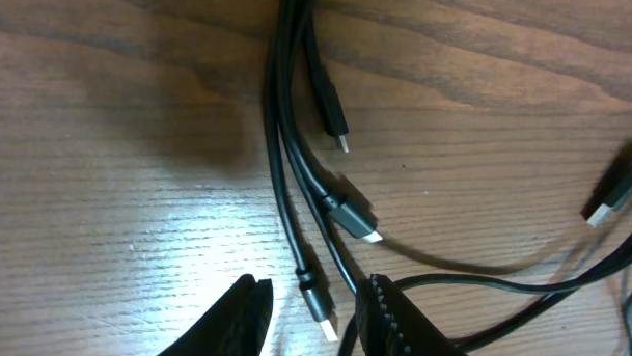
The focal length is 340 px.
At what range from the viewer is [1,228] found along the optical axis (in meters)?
0.11

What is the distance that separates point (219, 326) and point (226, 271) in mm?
75

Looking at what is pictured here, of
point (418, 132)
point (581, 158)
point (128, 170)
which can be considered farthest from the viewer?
point (581, 158)

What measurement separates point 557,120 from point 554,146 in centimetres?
1.3

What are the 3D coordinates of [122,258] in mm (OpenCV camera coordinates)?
(-72, 30, 125)

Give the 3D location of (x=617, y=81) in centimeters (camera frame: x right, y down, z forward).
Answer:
(14.3, -4.6, 15.8)

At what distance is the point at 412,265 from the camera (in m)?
0.16

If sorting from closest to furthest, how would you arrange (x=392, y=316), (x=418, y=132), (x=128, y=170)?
1. (x=392, y=316)
2. (x=128, y=170)
3. (x=418, y=132)

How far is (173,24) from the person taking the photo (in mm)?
107

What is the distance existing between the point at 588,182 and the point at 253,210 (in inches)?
6.74

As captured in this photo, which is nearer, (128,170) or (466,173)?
(128,170)

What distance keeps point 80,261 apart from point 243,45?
0.10m

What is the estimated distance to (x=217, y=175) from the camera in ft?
0.41

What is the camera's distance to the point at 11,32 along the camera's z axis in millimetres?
97

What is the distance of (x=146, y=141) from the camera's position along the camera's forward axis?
0.12 metres

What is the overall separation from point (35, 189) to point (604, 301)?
296mm

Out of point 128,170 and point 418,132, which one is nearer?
point 128,170

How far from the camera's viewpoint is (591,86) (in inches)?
6.12

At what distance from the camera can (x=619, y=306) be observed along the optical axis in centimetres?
21.1

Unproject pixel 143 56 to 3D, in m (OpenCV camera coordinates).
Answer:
(-0.056, -0.039, 0.108)

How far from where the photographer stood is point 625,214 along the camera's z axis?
18.7 centimetres

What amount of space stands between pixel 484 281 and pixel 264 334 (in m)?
0.12
